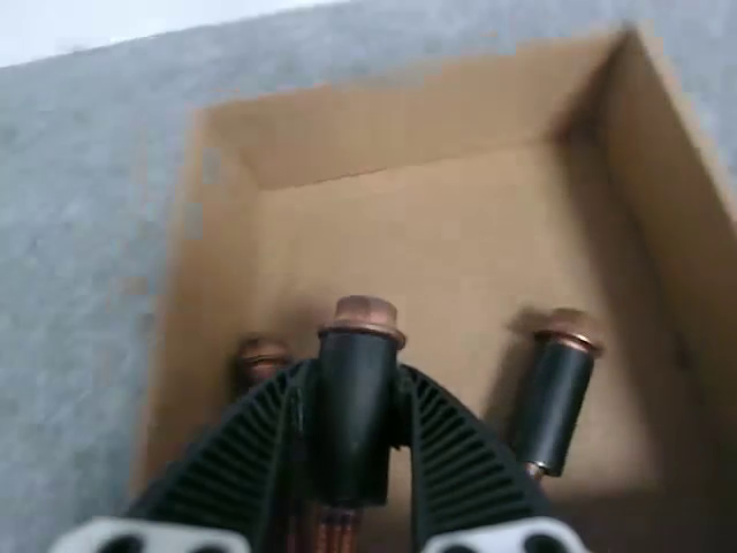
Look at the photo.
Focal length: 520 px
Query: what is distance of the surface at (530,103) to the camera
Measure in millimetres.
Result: It's 202 millimetres away.
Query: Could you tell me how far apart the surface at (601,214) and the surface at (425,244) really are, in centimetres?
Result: I get 6.7 centimetres.
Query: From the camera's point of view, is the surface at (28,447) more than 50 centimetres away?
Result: No.
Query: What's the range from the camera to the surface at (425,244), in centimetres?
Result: About 20.5 centimetres.
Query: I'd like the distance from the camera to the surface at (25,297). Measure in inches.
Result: 9.2 inches or so.
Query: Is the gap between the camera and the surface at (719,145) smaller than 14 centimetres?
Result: No.
